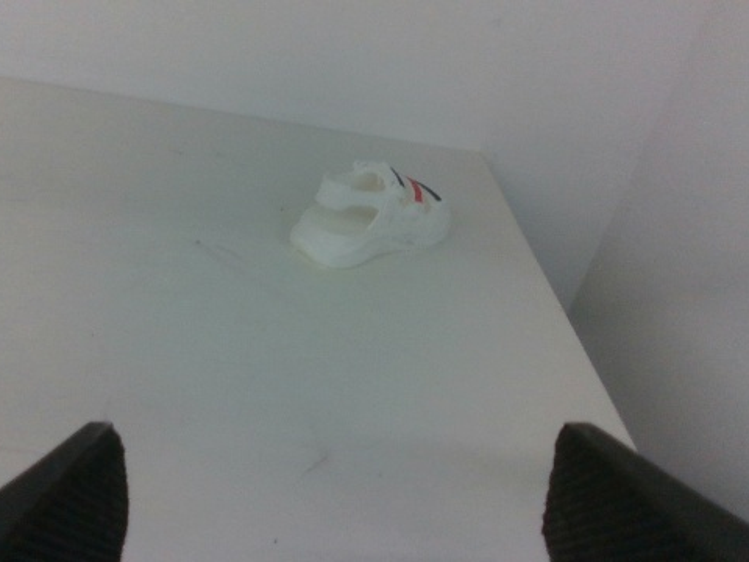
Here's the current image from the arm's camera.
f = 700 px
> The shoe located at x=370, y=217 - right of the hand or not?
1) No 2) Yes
2
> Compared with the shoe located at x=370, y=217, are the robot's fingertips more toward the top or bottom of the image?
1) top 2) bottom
2
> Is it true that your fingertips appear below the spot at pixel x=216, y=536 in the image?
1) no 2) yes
1
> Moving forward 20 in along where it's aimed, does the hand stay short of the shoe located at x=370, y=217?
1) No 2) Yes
1
